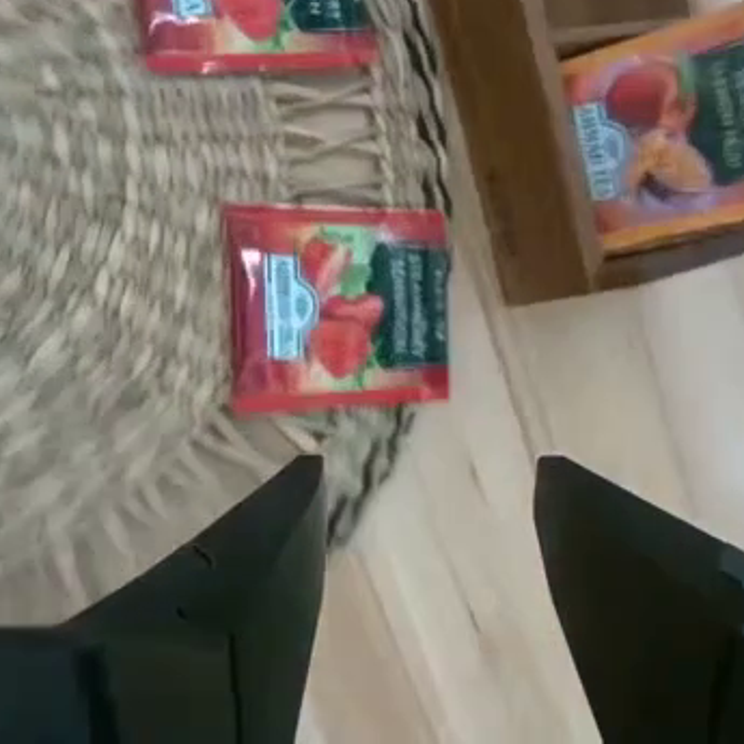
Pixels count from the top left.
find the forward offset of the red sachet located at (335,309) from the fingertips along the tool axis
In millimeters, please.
About 124 millimetres along the axis.
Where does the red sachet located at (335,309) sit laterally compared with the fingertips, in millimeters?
Maybe 20 millimetres left.
